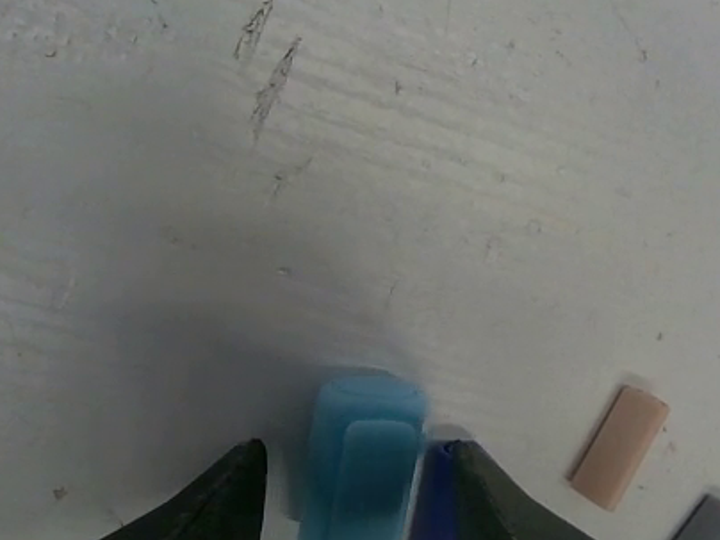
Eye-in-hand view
The camera is separated from the spot at pixel (241, 132) by 5 in.
From where the picture was taken, the spot at pixel (474, 371) is about 6 in away.
When the spot at pixel (234, 73) and the spot at pixel (507, 446) are compared by distance to the camera, the closer is the spot at pixel (234, 73).
Of the two, the spot at pixel (548, 266) and the spot at pixel (385, 52), the farther is the spot at pixel (548, 266).
The distance of the spot at pixel (548, 266) from the spot at pixel (385, 52) is about 2 in.
Looking through the camera, the spot at pixel (565, 200) is about 6 in away.
